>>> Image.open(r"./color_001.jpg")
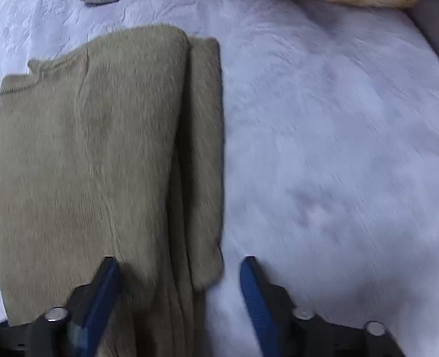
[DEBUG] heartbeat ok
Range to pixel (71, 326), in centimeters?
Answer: approximately 6.3 cm
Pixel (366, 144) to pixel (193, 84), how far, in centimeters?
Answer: approximately 9.6 cm
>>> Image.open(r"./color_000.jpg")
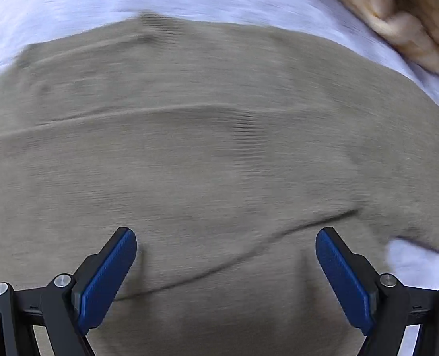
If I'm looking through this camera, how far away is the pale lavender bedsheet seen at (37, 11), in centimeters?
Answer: approximately 18.8 cm
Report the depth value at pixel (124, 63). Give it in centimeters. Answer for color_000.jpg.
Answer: approximately 17.3 cm
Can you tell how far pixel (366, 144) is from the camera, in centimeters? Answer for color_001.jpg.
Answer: approximately 11.8 cm
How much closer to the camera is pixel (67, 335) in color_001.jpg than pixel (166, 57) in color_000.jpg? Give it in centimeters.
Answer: 11.5 cm
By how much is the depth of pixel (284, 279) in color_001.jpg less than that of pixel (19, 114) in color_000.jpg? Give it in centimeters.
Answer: 4.6 cm
